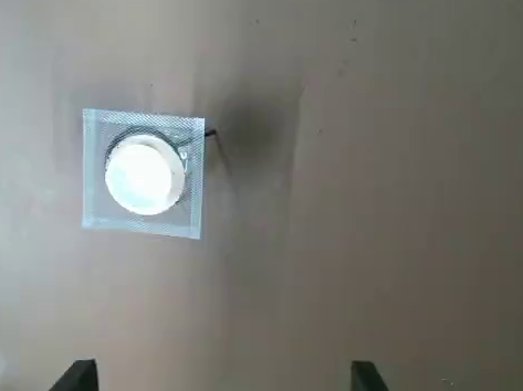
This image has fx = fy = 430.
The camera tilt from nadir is 11°.
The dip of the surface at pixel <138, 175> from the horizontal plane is 5°.
